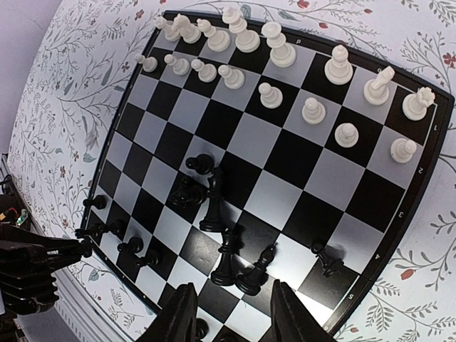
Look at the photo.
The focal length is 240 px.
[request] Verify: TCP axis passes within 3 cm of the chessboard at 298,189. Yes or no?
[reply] No.
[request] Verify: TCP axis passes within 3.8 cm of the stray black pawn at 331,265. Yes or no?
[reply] No.
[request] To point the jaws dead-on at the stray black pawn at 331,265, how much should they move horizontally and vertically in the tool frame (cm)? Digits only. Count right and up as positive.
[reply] (6.2, -2.3)
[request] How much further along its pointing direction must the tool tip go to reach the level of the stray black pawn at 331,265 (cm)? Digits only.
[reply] 3.3
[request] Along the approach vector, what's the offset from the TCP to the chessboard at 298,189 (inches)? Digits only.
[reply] 2.9
